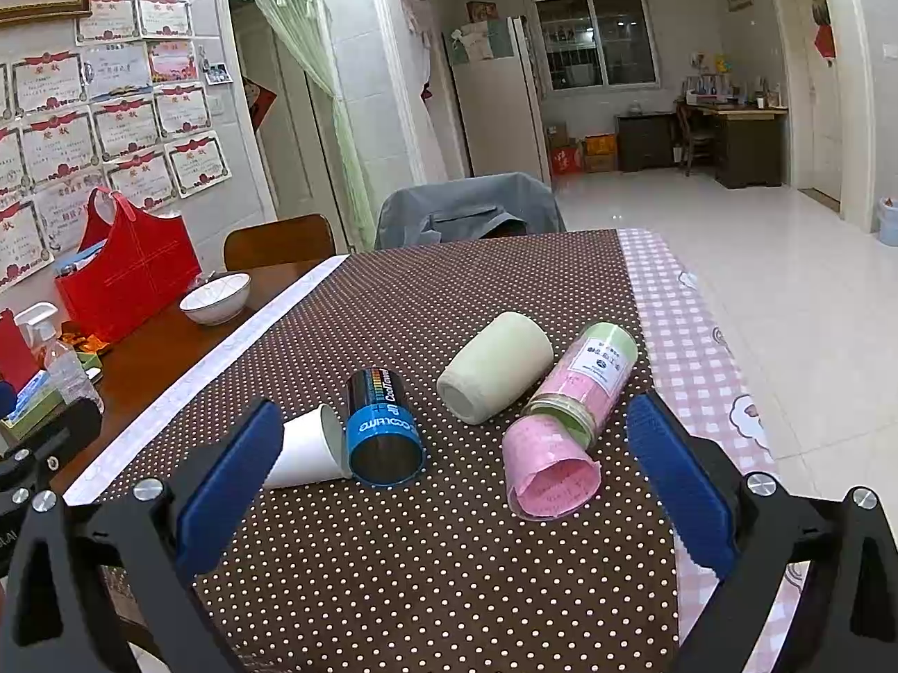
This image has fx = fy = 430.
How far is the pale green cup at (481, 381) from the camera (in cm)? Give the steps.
Real size ≈ 12.1 cm
Opposite edges: (449, 411), (540, 328)
Size in pixels = sqrt((540 - 449)^2 + (411 - 328)^2) = 123 px
Depth = focal length * real size / size in pixels = 430 * 12.1 / 123 = 42.3 cm
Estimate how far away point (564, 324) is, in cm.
54.8
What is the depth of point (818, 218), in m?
2.342
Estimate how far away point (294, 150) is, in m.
2.441
